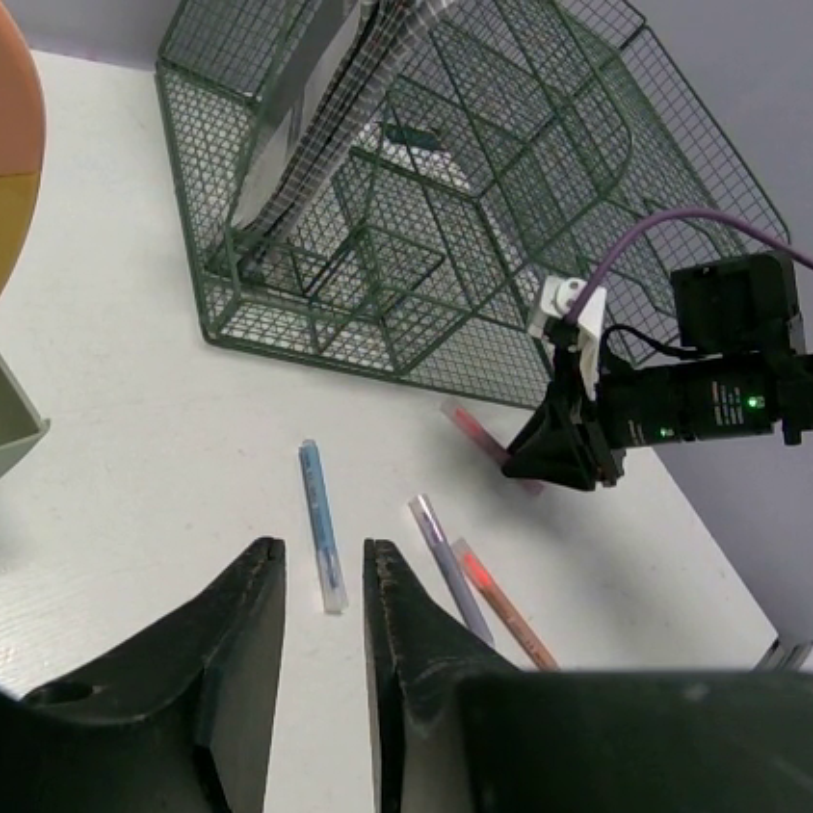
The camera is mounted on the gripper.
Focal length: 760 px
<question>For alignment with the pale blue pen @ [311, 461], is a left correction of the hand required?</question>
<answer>yes</answer>
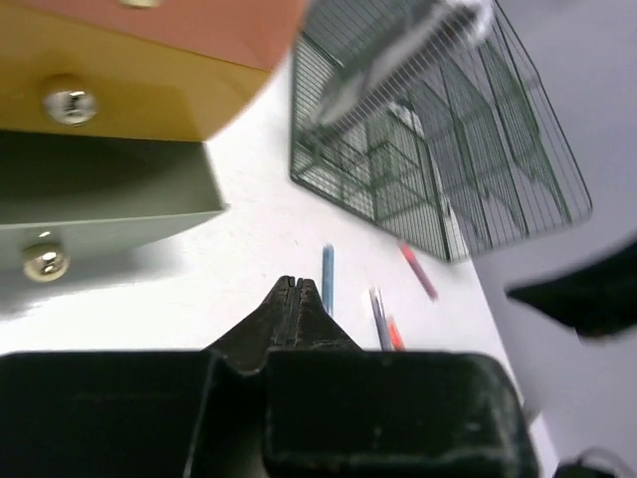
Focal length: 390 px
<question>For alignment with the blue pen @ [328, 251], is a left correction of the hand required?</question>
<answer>no</answer>
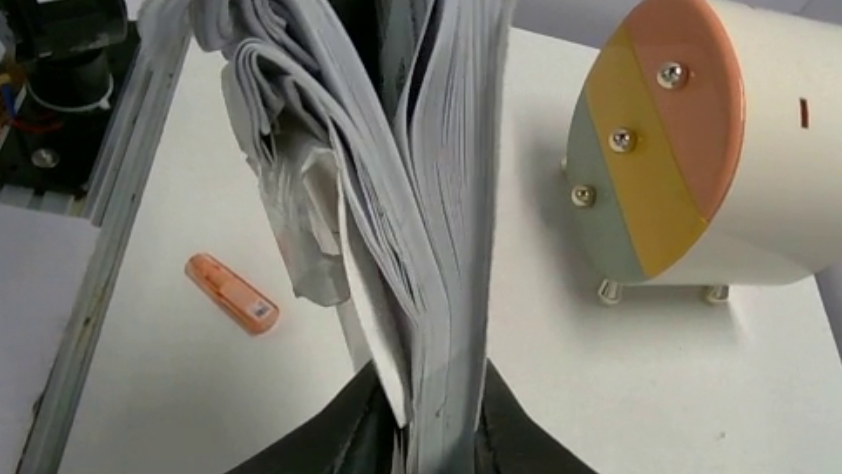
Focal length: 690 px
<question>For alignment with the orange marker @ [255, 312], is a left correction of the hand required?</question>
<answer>yes</answer>
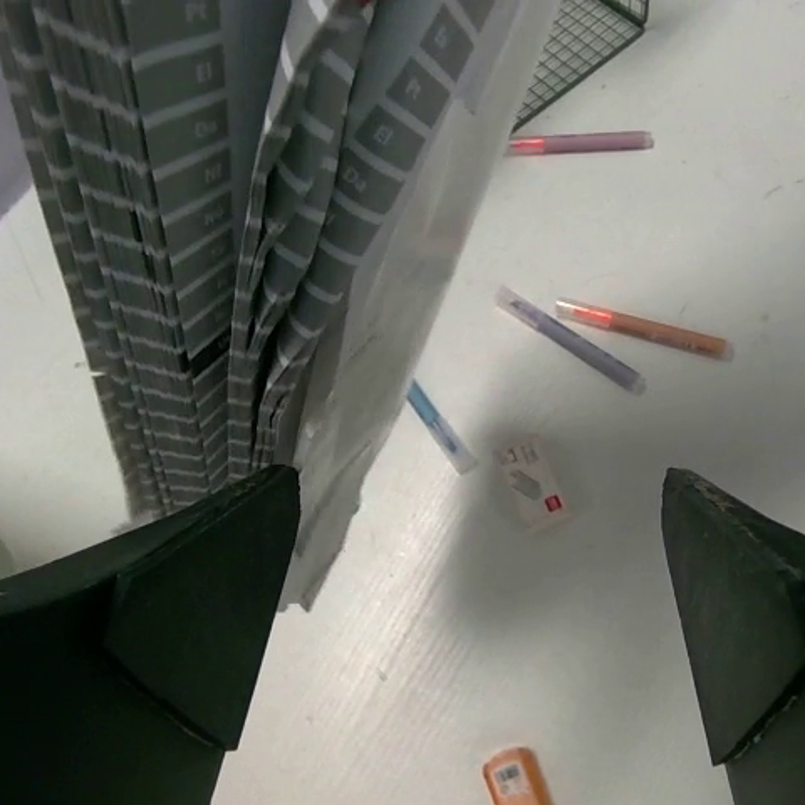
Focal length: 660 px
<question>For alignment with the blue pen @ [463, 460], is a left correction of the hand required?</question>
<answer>yes</answer>
